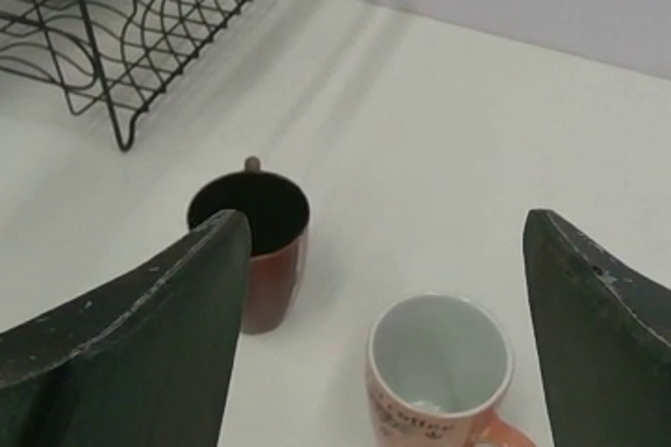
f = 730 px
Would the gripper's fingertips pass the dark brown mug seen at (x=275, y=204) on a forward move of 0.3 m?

yes

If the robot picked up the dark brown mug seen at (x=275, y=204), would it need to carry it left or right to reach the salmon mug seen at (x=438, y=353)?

right

